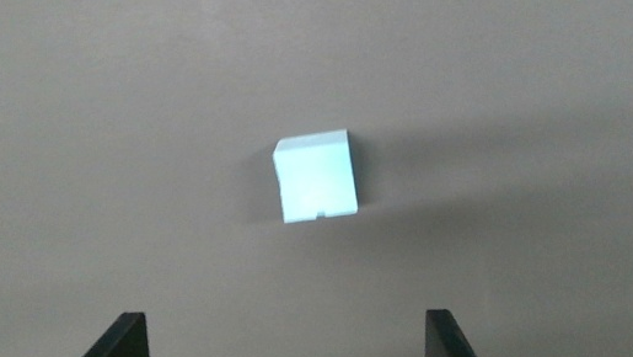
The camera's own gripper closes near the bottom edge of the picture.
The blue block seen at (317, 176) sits 0.212 m from the gripper's fingertips.
